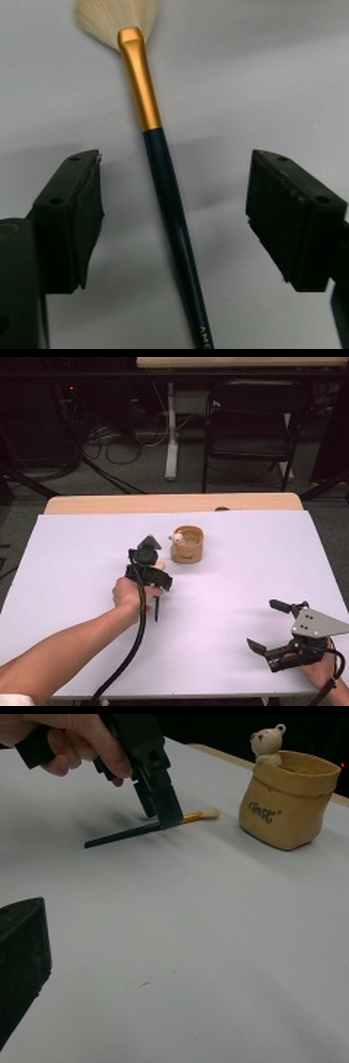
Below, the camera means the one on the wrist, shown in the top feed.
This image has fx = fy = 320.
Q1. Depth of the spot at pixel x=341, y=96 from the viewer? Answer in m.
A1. 0.133 metres.

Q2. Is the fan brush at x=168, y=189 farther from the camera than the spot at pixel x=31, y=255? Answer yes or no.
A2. Yes.

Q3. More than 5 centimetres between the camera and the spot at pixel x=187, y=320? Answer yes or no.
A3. Yes.

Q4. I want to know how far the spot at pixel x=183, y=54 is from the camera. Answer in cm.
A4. 11.6 centimetres.

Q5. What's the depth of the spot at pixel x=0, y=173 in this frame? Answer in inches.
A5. 3.9 inches.

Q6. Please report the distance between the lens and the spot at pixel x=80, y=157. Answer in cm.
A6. 9.1 centimetres.

